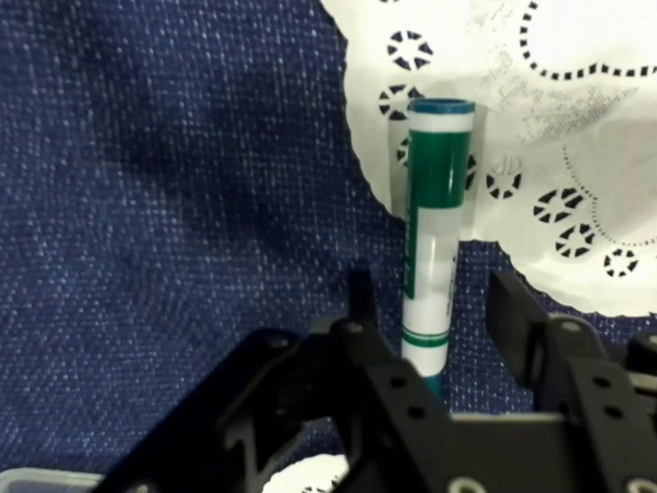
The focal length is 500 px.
From where the picture was taken, the green marker at x=436, y=260 is about 165 millimeters away.
Point x=582, y=381 appears at a camera distance of 96 millimeters.
The photo places point x=204, y=124 at a depth of 170 millimeters.
Looking at point x=167, y=140 and point x=477, y=469, what sits nearer the lens is point x=477, y=469.
The difference in camera distance, point x=100, y=396 minus point x=411, y=388, is 122 millimeters.
